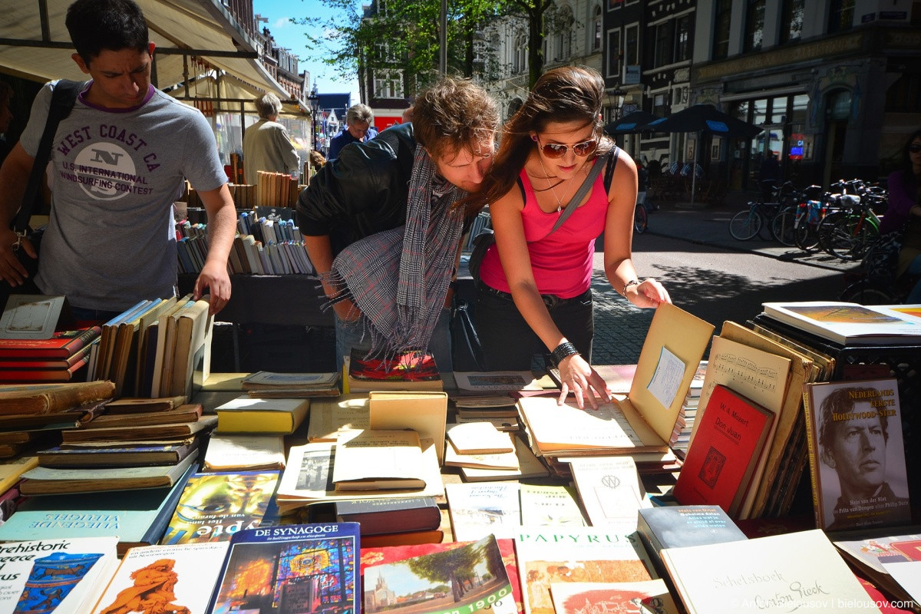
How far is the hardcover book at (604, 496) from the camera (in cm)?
135.5
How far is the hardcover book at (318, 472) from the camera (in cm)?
128.4
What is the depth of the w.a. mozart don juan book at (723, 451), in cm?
130.5
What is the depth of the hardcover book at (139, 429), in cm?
141.5
